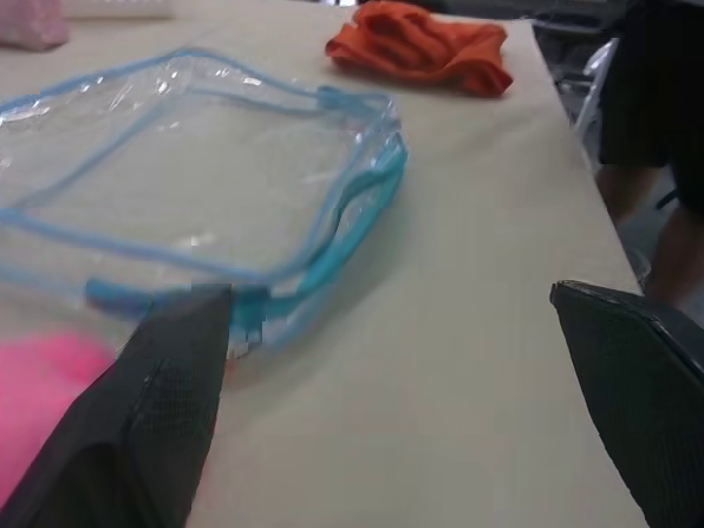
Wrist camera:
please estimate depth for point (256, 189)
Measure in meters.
Maybe 0.265 m.
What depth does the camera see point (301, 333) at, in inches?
Around 7.3 in.
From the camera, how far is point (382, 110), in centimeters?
It's about 35.7 cm away.
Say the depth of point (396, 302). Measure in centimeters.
Close to 20.4 cm.
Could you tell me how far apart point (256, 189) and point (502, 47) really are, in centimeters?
It comes to 43.8 cm.
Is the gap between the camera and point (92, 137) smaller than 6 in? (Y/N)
N
